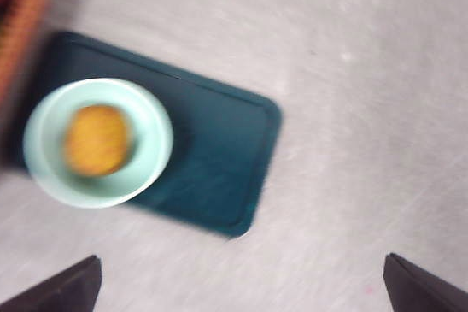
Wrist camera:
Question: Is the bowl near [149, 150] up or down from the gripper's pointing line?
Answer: The gripper should go down.

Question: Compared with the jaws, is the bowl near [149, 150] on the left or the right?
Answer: Left!

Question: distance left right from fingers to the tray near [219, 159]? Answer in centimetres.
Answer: It comes to 2.5 cm to the left.

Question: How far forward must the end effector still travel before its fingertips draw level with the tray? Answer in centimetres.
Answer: 28.8 cm or so.

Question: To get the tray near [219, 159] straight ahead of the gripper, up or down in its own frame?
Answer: You'd move down.

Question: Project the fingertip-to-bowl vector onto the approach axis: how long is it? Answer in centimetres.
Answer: That'd be 25.9 cm.

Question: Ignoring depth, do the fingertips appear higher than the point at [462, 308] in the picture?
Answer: Yes.

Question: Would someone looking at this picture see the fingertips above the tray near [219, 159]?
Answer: No.

